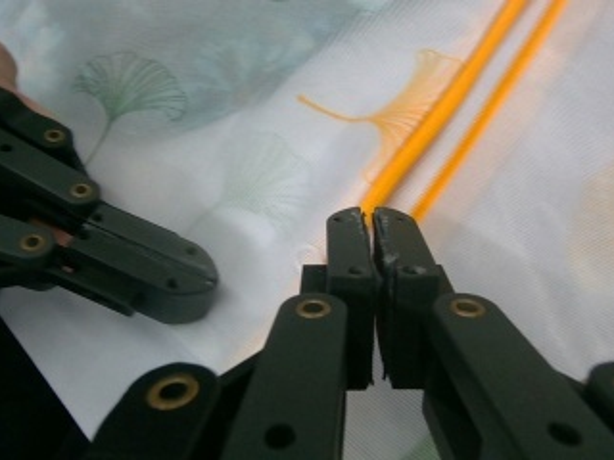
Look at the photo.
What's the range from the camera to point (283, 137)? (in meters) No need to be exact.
0.15 m.

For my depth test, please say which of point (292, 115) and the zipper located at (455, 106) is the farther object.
Point (292, 115).

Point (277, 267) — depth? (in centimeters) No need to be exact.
13 cm.

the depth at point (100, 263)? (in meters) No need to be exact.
0.12 m.

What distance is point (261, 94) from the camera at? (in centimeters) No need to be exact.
17 cm.

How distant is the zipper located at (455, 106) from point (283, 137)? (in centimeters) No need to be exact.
6 cm.

